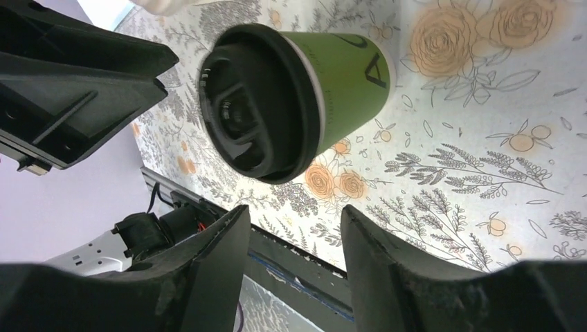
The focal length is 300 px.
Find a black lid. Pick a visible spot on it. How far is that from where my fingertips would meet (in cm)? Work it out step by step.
Where the fingertips would meet: at (294, 206), depth ~ 14.9 cm
Black lid: at (257, 97), depth ~ 13.5 cm
Forward = object depth - fingertip depth = 13.5 - 14.9 = -1.4 cm
Right of the fingertips ~ -1.7 cm
Down from the fingertips ~ -5.1 cm
Total distance = sqrt(forward**2 + right**2 + down**2) = sqrt((-1.4)**2 + (-1.7)**2 + (-5.1)**2) = 5.6 cm
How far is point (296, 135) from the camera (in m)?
0.146
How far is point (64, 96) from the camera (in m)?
0.161
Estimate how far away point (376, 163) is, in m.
0.257
